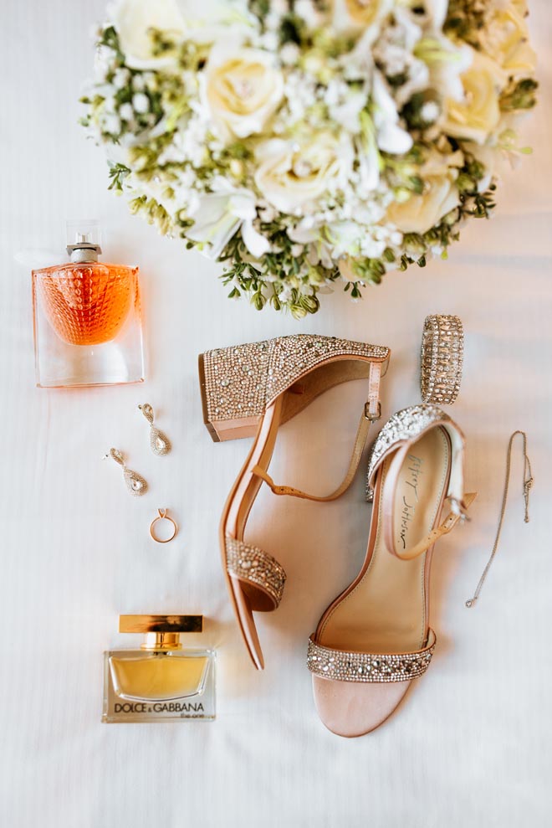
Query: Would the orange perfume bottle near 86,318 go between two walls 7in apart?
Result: Yep.
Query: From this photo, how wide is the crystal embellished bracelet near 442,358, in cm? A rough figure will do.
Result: About 3cm across.
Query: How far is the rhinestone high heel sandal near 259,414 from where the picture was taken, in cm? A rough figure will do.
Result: 75cm from the camera.
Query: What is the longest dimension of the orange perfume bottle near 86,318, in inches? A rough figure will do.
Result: It's 5in long.
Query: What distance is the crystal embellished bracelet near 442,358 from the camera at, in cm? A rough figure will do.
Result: Maybe 78cm.
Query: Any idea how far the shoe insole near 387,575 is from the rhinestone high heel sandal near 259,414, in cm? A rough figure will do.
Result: Best guess: 15cm.
